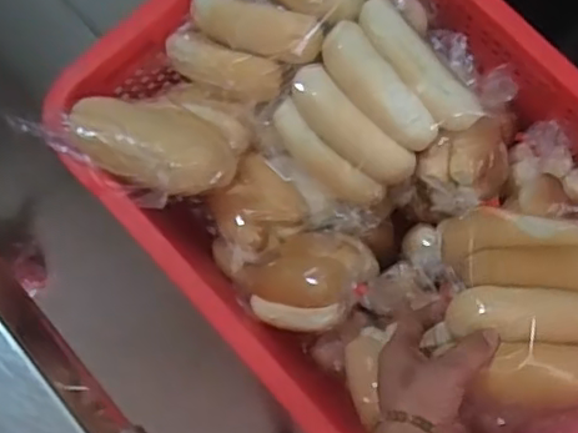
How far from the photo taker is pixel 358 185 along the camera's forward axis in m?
0.63

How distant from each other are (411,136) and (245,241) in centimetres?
17.4

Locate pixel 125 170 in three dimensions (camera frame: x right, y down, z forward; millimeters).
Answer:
(-125, -36, 602)

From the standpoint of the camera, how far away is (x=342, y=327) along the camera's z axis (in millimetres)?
638

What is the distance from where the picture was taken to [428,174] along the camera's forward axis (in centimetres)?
62.5

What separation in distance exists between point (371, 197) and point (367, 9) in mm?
161

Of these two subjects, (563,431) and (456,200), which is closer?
(563,431)

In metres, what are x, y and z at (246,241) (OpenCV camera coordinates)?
(-0.033, 0.022, 0.649)

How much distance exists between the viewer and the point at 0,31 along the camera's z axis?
1.35 meters

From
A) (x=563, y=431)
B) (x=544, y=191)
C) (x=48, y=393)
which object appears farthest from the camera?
(x=544, y=191)

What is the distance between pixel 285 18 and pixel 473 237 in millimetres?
244

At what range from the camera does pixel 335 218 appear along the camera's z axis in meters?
0.64

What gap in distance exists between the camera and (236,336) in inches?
22.55

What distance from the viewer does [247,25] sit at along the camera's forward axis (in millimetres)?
620

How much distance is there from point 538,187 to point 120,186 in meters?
0.35

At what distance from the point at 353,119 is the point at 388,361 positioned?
21.6 centimetres

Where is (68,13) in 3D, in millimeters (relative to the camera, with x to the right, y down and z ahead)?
(-370, -353, 1338)

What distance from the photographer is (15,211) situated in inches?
49.04

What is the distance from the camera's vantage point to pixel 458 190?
0.63 metres

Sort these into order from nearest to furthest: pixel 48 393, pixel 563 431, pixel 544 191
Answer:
pixel 48 393 < pixel 563 431 < pixel 544 191

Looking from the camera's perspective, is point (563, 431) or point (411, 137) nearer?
point (563, 431)

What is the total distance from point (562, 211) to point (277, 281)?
9.89 inches
